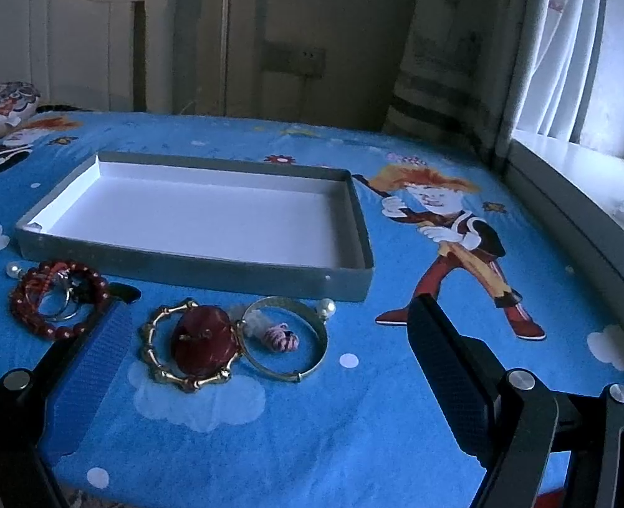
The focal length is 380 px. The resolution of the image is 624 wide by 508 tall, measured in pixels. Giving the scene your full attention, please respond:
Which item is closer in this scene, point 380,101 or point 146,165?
point 146,165

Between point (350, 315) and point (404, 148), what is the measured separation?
1.360ft

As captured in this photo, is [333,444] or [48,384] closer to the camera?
[48,384]

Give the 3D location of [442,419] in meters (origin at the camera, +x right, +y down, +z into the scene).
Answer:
(0.082, 0.104, 0.215)

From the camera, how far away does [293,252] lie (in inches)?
13.09

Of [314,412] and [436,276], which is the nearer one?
[314,412]

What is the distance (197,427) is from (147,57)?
1.052m

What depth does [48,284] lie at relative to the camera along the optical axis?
23.7 centimetres

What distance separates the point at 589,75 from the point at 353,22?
0.656 meters

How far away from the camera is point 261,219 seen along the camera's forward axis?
1.210 ft

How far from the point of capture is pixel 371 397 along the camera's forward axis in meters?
0.226

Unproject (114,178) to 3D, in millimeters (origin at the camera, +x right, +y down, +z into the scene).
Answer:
(-226, -82, 394)

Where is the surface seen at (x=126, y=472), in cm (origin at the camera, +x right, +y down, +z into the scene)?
(-9.1, 11.7, 16.0)

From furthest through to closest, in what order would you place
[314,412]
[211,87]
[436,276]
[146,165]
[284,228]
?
[211,87]
[146,165]
[284,228]
[436,276]
[314,412]

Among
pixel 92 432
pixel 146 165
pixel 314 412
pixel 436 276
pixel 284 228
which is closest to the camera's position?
pixel 92 432

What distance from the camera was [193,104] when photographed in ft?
3.413

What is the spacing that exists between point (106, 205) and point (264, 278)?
200mm

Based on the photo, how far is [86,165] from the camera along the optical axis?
0.364m

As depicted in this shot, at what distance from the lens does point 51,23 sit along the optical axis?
0.829 m

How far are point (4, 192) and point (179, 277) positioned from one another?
28.2cm

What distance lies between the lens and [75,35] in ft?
2.842

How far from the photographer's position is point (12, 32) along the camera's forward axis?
2.685ft

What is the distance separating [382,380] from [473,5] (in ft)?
2.483
